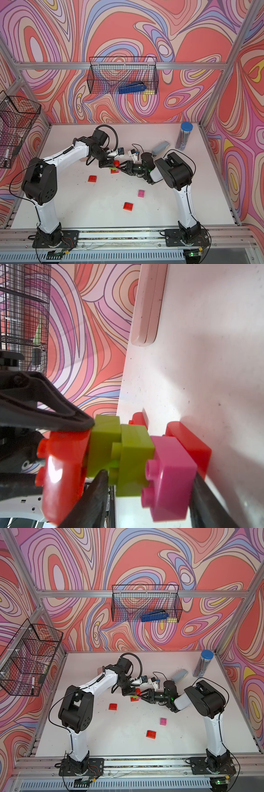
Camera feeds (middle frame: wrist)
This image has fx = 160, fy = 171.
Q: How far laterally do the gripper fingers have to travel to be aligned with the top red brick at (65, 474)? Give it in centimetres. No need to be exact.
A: Left: 4 cm.
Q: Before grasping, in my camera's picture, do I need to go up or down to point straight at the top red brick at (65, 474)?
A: Up.
